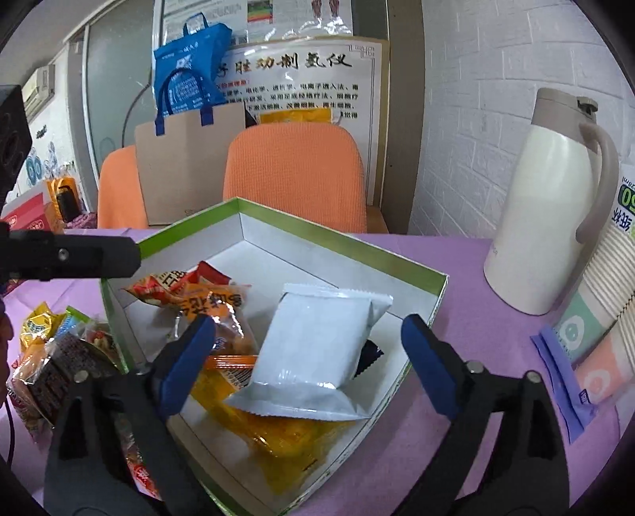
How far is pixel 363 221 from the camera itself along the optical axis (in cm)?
58.8

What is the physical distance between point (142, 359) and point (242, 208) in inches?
8.82

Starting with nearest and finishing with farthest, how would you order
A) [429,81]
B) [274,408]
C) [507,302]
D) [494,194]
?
[274,408]
[507,302]
[494,194]
[429,81]

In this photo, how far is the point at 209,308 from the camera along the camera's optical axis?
15.2 cm

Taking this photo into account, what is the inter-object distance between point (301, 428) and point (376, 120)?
3.011 feet

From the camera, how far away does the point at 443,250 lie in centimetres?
31.5

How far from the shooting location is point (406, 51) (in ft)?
1.916

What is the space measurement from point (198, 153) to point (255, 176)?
244 millimetres

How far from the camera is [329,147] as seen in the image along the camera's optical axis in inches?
21.91

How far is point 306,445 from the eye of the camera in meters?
0.101

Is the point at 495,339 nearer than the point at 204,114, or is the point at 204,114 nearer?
the point at 495,339

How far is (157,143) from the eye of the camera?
2.061 ft

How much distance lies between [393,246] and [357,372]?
0.744 feet

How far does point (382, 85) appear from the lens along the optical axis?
692mm

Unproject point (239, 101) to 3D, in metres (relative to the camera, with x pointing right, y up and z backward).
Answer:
(-0.254, 0.564, -0.780)

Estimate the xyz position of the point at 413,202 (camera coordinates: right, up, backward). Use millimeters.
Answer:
(432, 191, -910)

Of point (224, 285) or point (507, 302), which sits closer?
point (224, 285)

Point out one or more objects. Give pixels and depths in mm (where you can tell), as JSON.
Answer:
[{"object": "green-rimmed white box", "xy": [340, 238], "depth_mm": 226}, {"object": "white pack", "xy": [318, 349], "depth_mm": 119}, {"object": "yellow pack", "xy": [278, 433], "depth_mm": 105}, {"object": "cream thermos jug", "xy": [552, 199]}, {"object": "orange pack", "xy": [222, 314], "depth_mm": 150}]
